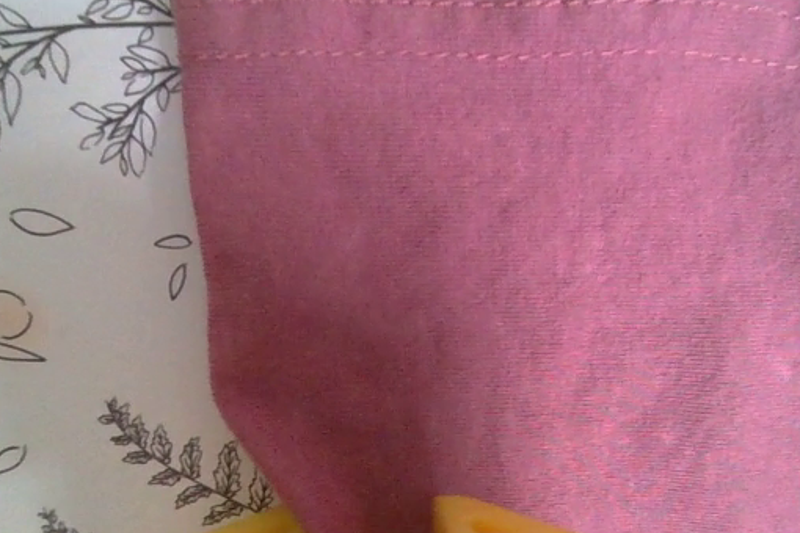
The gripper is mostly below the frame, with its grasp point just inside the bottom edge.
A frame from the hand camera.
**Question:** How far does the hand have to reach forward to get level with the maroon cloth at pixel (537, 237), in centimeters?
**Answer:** 1.0 cm

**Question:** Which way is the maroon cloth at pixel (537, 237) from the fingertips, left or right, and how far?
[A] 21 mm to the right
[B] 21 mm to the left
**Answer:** A

